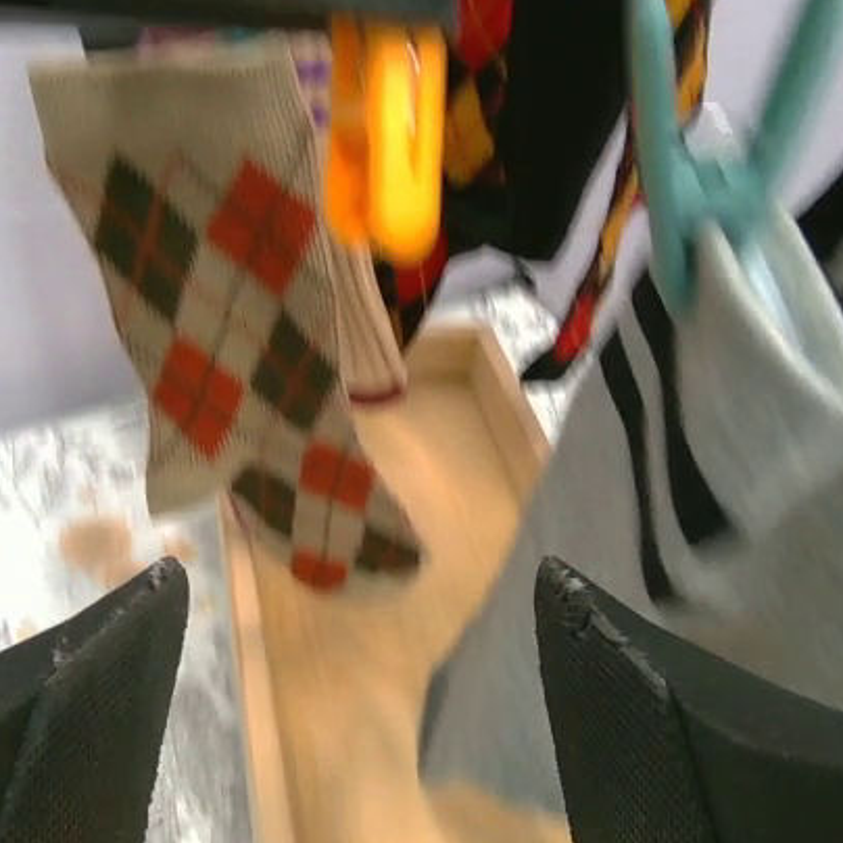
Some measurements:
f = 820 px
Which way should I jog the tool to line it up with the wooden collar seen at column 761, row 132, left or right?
not in view
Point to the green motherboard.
not visible
Where in the image can you see the orange clothespin?
column 387, row 128
How far away from the fingertips is the teal clothespin seen at column 660, row 132? Use cm.
9.1 cm
